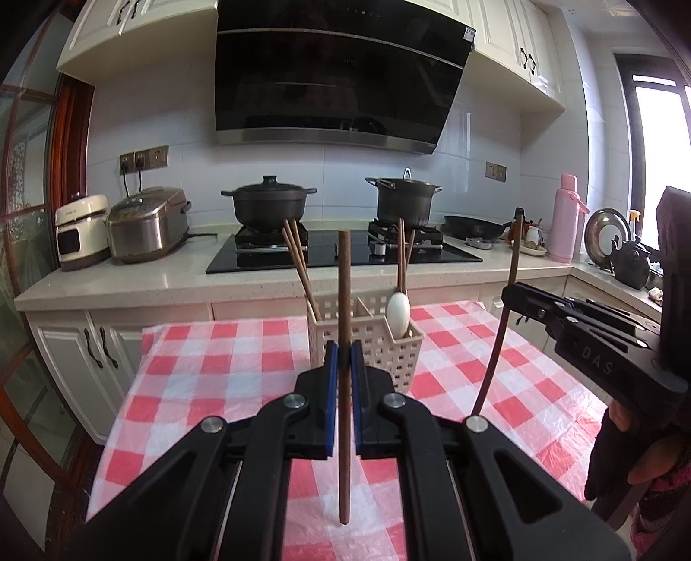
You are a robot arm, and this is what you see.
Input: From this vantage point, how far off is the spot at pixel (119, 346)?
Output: approx. 51.0 centimetres
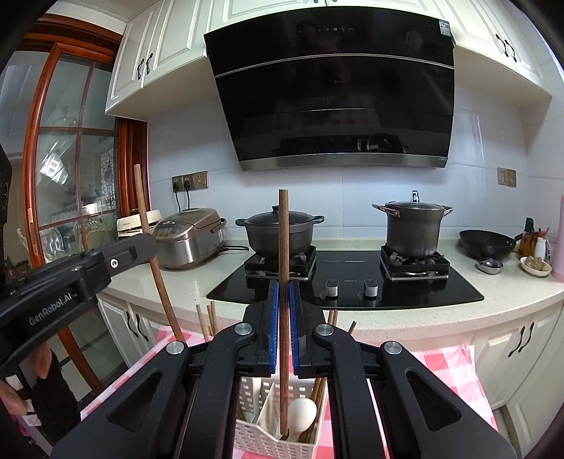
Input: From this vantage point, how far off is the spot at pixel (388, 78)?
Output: approx. 54.5 centimetres
